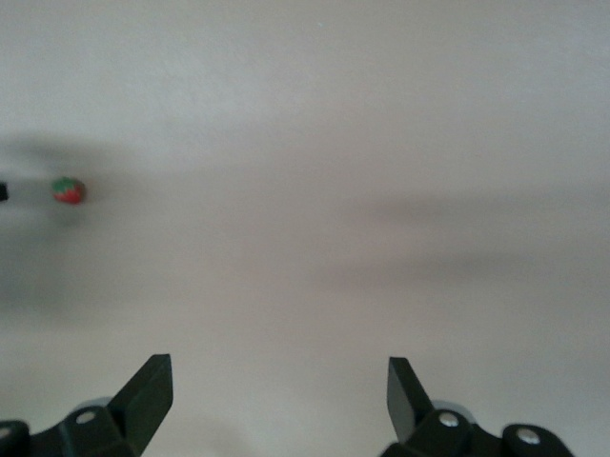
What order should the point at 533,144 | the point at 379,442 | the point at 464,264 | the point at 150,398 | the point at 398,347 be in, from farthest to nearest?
the point at 379,442 → the point at 398,347 → the point at 464,264 → the point at 533,144 → the point at 150,398

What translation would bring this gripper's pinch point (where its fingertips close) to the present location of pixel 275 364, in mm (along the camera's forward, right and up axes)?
(382, -36, -139)

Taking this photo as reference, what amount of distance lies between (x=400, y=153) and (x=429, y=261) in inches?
5.80

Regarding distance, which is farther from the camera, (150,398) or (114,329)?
(114,329)

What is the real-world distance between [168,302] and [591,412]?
63.3 cm

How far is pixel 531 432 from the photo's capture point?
9.5 cm

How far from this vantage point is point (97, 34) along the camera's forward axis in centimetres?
44.0

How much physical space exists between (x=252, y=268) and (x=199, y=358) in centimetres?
17.1

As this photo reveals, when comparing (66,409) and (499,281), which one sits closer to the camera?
(499,281)

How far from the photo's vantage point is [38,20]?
1.446 feet

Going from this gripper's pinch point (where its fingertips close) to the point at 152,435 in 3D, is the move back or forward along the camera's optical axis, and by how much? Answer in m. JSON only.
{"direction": "back", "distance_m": 0.035}

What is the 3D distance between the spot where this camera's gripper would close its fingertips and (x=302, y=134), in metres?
0.342

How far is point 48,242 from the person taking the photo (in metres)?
0.518

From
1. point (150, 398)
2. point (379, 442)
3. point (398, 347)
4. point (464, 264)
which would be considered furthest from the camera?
point (379, 442)

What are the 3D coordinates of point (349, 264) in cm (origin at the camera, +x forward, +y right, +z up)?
(49.7, 5.6, -4.6)

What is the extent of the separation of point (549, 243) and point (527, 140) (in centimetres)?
13.7

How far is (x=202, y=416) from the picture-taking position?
0.580 m

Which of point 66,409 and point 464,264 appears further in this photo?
point 66,409

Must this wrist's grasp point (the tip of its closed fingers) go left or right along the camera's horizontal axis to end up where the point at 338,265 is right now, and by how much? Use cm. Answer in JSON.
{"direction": "right", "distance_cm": 5.3}

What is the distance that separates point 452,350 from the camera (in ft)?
1.705

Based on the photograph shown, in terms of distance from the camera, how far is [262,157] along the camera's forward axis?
46.7 cm

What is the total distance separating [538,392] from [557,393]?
2.6 cm

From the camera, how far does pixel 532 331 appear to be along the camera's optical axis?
1.653ft

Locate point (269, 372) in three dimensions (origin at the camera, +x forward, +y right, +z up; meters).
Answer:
(0.550, -0.057, -0.214)

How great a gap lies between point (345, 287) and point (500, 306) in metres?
0.212

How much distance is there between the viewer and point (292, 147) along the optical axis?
46.2 cm

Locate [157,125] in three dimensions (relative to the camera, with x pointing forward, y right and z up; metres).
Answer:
(0.465, -0.189, 0.133)
